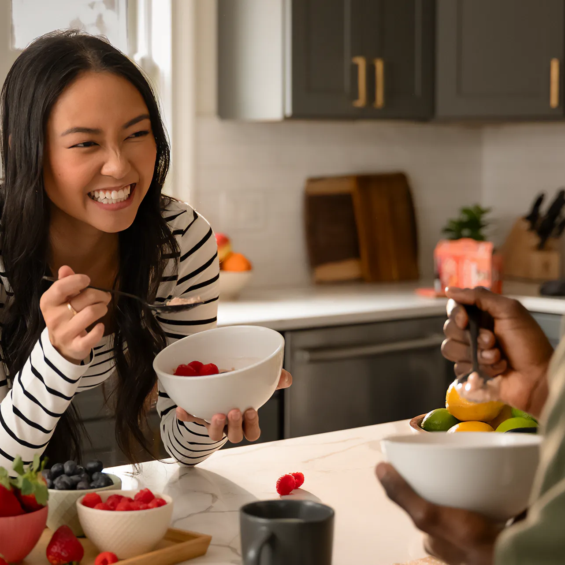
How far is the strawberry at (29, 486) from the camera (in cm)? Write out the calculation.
Edges: (34, 455), (38, 509)
Physical size ≈ 6.1 cm
Apparent size = sqrt((38 - 34)^2 + (509 - 455)^2) = 54 px
Focal length ≈ 940 px
Distance = focal length * physical size / apparent size = 940 * 6.1 / 54 = 106.2 cm
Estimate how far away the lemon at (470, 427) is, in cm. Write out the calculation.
Edges: (447, 430), (494, 429)
Physical size ≈ 6.3 cm
Apparent size = sqrt((494 - 447)^2 + (430 - 429)^2) = 47 px
Distance = focal length * physical size / apparent size = 940 * 6.3 / 47 = 126.0 cm
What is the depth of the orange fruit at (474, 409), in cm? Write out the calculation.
Edges: (447, 391), (498, 414)
Physical size ≈ 8.0 cm
Apparent size = sqrt((498 - 447)^2 + (414 - 391)^2) = 56 px
Distance = focal length * physical size / apparent size = 940 * 8.0 / 56 = 134.3 cm
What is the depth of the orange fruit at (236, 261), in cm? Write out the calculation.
Edges: (220, 264), (251, 264)
Physical size ≈ 11.2 cm
Apparent size = 251 - 220 = 31 px
Distance = focal length * physical size / apparent size = 940 * 11.2 / 31 = 339.6 cm
